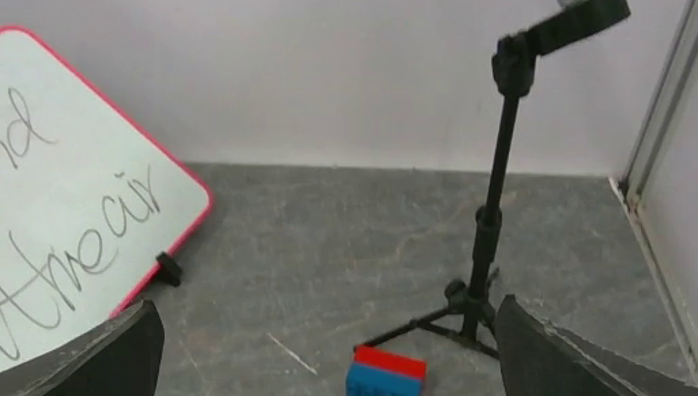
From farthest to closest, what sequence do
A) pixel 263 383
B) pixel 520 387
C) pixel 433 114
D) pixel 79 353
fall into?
pixel 433 114 → pixel 263 383 → pixel 520 387 → pixel 79 353

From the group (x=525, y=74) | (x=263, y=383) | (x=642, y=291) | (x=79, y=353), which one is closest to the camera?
(x=79, y=353)

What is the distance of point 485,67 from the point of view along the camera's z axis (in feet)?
2.390

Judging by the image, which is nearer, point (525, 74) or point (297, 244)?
point (525, 74)

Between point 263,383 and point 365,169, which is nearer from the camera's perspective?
point 263,383

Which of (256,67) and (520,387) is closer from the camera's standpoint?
(520,387)

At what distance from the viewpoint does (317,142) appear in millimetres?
818

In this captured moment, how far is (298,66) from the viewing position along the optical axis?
0.753 metres

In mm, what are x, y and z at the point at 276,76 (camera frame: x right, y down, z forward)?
(-93, -153, 764)

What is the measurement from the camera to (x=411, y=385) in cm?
49.1

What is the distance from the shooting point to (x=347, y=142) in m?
0.812

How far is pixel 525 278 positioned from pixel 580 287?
0.056 metres

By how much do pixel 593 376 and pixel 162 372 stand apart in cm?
51.7

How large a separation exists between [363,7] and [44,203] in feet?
1.344

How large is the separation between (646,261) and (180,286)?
0.512m

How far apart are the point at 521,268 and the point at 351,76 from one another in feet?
1.032

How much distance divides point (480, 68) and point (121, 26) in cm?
44.6

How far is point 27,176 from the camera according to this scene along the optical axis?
0.582 meters

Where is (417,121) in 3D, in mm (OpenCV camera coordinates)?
(88, -98, 783)

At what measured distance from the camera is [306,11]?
2.327 feet

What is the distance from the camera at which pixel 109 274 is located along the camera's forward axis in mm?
582

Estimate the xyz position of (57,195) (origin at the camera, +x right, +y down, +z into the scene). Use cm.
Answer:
(-29.6, -0.3, 59.0)

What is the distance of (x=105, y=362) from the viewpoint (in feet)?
0.354
